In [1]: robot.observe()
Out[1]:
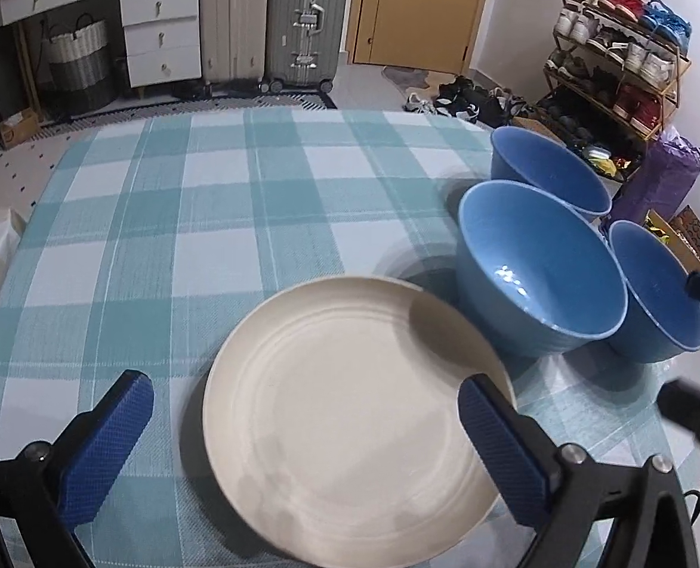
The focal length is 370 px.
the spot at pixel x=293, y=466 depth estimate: 24.0 cm
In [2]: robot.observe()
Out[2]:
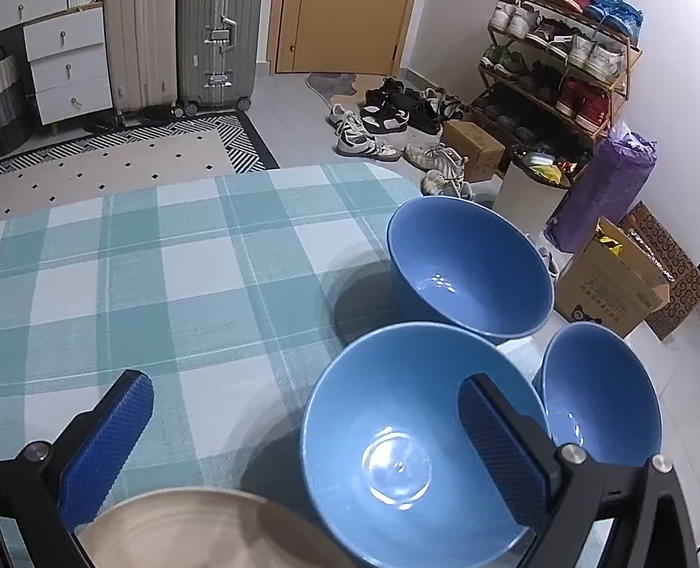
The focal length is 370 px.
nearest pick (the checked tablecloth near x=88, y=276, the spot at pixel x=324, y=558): the spot at pixel x=324, y=558
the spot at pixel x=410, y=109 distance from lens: 198.8 cm
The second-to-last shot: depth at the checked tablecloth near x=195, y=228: 37.8 cm
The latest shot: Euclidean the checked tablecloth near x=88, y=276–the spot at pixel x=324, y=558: 39.2 cm
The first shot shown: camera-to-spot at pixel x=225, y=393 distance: 24.5 cm
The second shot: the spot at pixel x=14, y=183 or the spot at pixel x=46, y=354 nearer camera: the spot at pixel x=46, y=354
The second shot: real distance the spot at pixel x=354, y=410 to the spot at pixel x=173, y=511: 16.6 cm
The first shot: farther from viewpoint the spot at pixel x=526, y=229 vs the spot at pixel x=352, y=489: the spot at pixel x=526, y=229
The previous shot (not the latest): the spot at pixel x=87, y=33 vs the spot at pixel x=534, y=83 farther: the spot at pixel x=534, y=83
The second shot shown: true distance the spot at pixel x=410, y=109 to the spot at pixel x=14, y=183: 218.2 cm
